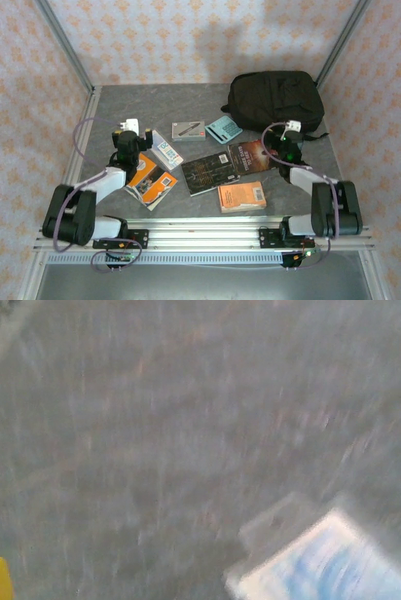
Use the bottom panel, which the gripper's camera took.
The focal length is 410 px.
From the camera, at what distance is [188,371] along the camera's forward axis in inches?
13.36

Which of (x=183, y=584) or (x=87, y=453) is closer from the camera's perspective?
(x=183, y=584)

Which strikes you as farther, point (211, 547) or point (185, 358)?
point (185, 358)

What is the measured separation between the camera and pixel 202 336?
36.7 centimetres

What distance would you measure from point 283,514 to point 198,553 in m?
0.056

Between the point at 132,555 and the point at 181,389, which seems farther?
the point at 181,389

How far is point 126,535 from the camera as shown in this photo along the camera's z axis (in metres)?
0.252

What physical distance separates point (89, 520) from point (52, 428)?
0.309ft

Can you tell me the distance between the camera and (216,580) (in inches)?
9.01

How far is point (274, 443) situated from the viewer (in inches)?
11.12

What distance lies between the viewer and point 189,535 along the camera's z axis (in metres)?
0.248

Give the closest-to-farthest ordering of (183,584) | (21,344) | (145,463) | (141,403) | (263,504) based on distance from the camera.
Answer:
(183,584) < (263,504) < (145,463) < (141,403) < (21,344)

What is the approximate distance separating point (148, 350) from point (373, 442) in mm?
206

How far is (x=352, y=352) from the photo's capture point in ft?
1.084

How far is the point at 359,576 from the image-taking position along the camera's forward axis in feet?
0.720

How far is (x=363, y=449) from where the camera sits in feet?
0.886

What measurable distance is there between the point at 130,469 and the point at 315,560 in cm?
13.3

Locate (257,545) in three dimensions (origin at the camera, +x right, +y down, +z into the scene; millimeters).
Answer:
(33, 55, 238)

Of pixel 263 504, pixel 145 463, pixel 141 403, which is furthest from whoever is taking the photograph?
pixel 141 403

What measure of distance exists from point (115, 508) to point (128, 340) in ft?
0.596

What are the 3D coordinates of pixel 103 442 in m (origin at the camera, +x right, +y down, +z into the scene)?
(-0.072, -0.006, 0.301)

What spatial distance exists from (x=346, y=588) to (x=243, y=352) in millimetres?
208

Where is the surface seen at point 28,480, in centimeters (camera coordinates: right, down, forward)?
(-12.2, 2.1, 28.8)
